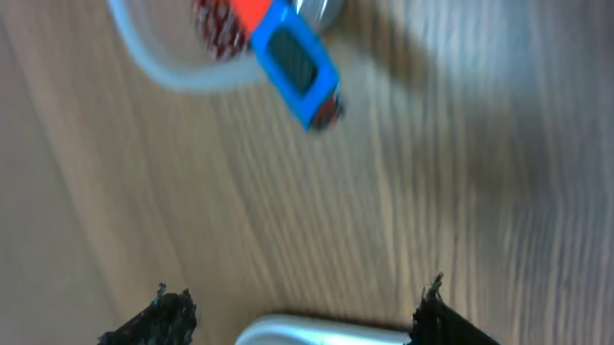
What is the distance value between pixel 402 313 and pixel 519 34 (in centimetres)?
18.2

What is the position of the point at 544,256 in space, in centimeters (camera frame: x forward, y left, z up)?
(19.4, -12.7, -4.5)

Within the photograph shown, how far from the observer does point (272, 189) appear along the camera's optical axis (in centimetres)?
26.8

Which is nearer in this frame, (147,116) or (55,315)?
(147,116)

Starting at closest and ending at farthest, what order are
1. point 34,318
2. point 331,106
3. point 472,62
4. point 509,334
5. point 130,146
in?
point 331,106, point 472,62, point 509,334, point 130,146, point 34,318

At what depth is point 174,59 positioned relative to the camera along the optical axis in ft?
0.631

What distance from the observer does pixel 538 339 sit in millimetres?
208

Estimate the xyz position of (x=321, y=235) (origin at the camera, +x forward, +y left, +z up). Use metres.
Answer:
(0.260, -0.010, -0.045)

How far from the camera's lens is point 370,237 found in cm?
24.1

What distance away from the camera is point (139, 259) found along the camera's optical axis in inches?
15.19

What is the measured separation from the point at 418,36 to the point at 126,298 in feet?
1.376

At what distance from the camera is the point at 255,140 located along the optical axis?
262mm

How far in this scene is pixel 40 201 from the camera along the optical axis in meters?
0.400

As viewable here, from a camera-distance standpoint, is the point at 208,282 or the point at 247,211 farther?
the point at 208,282

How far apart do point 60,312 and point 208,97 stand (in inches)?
12.84

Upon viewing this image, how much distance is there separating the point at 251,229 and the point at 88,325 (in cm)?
29.2

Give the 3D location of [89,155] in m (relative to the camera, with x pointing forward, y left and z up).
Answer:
(0.370, 0.221, 0.018)

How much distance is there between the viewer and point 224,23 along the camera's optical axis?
0.653ft

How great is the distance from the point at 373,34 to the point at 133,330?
182 mm

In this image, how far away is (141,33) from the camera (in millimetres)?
186

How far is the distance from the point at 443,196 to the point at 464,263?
0.043 m

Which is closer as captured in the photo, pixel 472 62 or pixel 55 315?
pixel 472 62

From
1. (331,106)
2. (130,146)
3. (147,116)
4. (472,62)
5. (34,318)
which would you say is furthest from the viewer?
(34,318)
